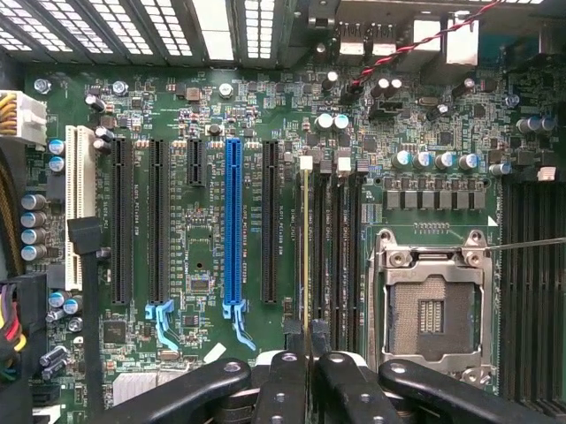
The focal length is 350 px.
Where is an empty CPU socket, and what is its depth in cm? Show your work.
Location: (434, 305)
Endpoints: (378, 306), (491, 308)
Span in pixels = √((491 - 378)² + (308 - 306)²) = 113 px
Physical span ≈ 7.0 cm
Depth = focal length · physical span / span in pixels = 350 · 7.0 / 113 = 21.7 cm
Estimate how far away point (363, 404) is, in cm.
8.1
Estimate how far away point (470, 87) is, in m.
0.196
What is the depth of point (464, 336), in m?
0.205
